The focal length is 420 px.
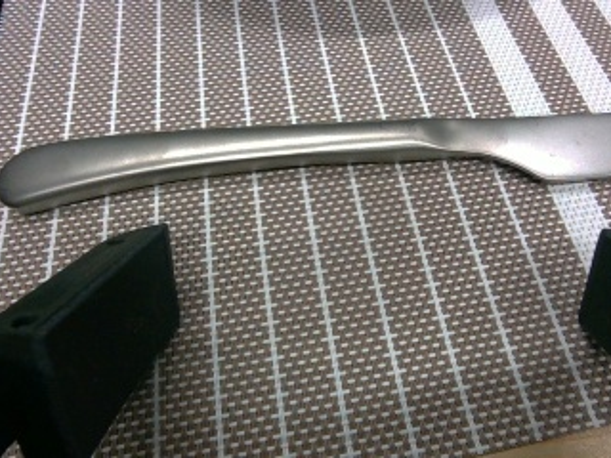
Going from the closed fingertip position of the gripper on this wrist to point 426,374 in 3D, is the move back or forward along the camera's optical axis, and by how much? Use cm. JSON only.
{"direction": "back", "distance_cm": 2.4}

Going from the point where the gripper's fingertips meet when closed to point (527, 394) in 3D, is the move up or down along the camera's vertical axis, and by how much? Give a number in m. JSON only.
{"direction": "down", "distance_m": 0.028}

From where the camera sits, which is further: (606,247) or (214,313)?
(214,313)

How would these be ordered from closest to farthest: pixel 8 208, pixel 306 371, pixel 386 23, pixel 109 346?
pixel 109 346
pixel 306 371
pixel 8 208
pixel 386 23

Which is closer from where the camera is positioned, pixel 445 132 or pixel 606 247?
pixel 606 247

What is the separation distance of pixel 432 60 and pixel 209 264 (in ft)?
0.30

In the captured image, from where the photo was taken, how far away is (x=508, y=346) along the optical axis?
89 mm

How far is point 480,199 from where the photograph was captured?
105 mm

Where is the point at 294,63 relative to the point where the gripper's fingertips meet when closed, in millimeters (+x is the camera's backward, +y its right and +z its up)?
(-17, -22, 59)

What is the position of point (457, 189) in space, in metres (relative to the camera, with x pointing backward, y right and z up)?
(-0.107, 0.040, 0.010)

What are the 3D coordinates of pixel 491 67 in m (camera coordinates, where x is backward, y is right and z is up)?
(-0.124, 0.058, 0.050)

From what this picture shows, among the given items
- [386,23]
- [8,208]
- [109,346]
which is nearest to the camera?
[109,346]

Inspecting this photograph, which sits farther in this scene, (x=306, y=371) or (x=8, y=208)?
(x=8, y=208)

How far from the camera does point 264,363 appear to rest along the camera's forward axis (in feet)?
0.30

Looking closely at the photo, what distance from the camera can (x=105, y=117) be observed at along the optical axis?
0.411 feet

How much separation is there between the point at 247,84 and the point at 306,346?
8.0 centimetres

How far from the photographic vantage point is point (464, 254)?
0.10 metres

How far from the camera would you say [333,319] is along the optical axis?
0.10 metres

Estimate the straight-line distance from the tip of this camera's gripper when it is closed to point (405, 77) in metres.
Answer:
0.06

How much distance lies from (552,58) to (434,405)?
4.40 inches

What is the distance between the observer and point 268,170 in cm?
11.3

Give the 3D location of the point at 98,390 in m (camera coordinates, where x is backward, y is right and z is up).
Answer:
(-0.066, -0.031, -0.025)

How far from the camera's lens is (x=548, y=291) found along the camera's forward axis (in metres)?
0.09

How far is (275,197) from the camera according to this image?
0.360 feet

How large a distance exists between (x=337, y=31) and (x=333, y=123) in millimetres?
41

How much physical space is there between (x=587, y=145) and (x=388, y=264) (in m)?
0.06

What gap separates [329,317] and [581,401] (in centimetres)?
5.7
